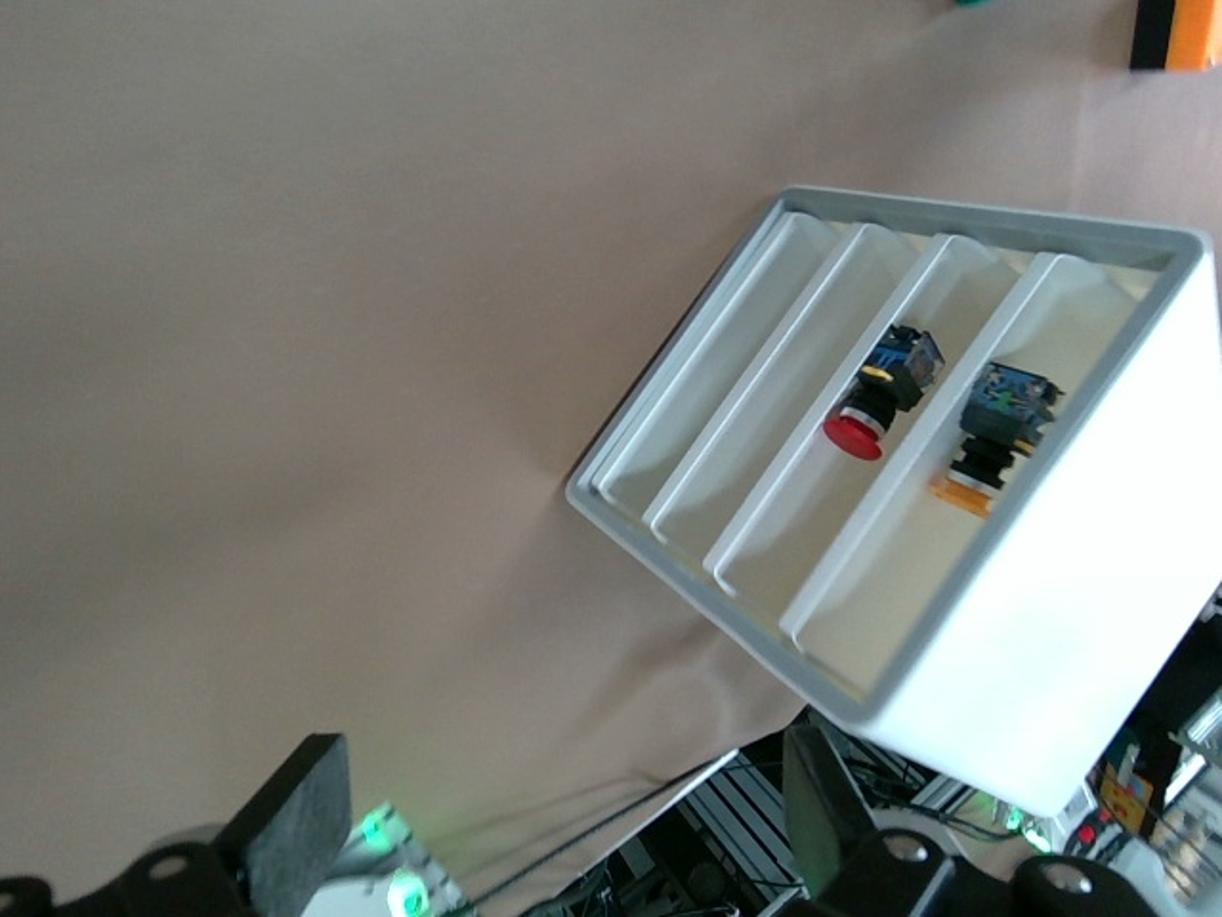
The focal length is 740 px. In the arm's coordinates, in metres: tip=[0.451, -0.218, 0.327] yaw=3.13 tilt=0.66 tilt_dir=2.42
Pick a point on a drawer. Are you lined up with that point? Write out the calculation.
Drawer: at (774, 405)
Going straight down, the gripper lands at: (297, 342)
Gap right in the image ≈ 0.260 m
Gap up in the image ≈ -0.062 m
Image right, in the arm's axes = (cos(yaw), sin(yaw)) = (cos(3.13), sin(3.13)) = (-1.000, 0.012)
Image up, in the arm's axes = (-sin(yaw), cos(yaw)) = (-0.012, -1.000)
Move = gap right × image right + gap up × image up = 0.260 × (-1.000, 0.012) + (-0.062) × (-0.012, -1.000) = (-0.259, 0.065) m
Goal = tip + move = (0.451, -0.218) + (-0.259, 0.065) = (0.192, -0.153) m
Length of the move = √((-0.259)² + 0.065²) = 0.267 m
Lined up (within 0.02 m)? 0.267 ≥ 0.02, so no
